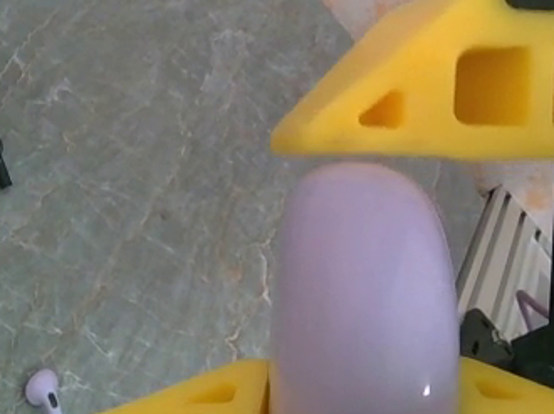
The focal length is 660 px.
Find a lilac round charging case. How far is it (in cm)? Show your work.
Pixel: (360, 312)
Opposite edges: (271, 354), (459, 354)
Span in the image = 459 - 271 = 188 px
True span: about 2.0 cm
Depth = focal length * true span / span in the image = 660 * 2.0 / 188 = 7.0 cm
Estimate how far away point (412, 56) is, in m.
0.086
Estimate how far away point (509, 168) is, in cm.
78.0
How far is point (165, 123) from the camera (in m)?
0.466
